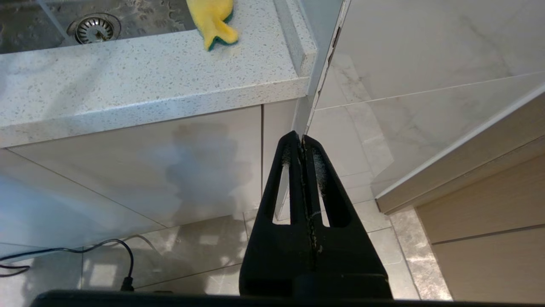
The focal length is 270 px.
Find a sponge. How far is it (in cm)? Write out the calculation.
Position in the image: (212, 18)
Edges: (195, 26), (230, 15)
Apparent size = √((230 - 195)² + (26 - 15)²) = 37 px
Real size ≈ 4.8 cm
Distance = focal length · real size / apparent size = 270 · 4.8 / 37 = 35.0 cm
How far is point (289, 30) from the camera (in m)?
0.33
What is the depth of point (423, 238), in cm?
106.5
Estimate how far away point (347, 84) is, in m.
0.33
